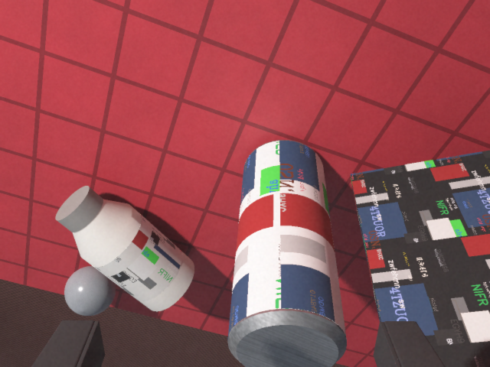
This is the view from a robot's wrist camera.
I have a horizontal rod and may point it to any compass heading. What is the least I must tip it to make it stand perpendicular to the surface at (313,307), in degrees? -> 0
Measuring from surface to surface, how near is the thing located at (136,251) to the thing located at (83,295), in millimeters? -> 24
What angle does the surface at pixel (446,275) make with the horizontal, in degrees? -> 90
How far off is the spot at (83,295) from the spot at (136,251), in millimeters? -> 79
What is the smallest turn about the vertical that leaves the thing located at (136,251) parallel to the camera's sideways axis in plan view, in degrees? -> 55
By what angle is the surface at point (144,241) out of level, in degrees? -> 71
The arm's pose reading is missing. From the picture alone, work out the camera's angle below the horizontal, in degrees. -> 51
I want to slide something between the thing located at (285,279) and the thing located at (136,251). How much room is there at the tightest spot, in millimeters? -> 73
